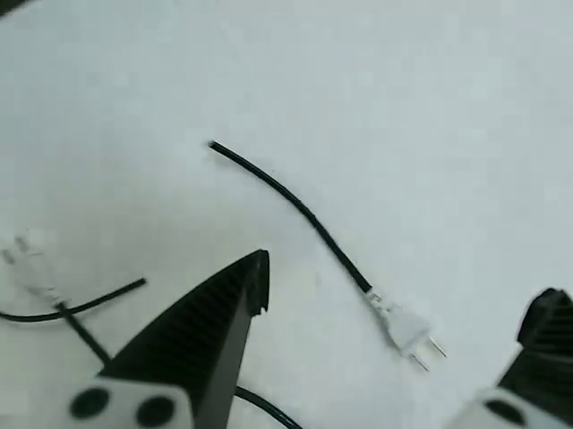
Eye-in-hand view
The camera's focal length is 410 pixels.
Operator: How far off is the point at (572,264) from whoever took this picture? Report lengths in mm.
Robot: 225 mm
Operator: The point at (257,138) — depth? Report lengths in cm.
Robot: 25.0 cm
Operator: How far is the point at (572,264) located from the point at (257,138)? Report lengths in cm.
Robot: 19.2 cm
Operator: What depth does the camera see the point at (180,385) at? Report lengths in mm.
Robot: 79 mm
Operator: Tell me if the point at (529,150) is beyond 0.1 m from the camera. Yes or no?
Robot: Yes
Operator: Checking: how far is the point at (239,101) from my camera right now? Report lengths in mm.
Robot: 249 mm
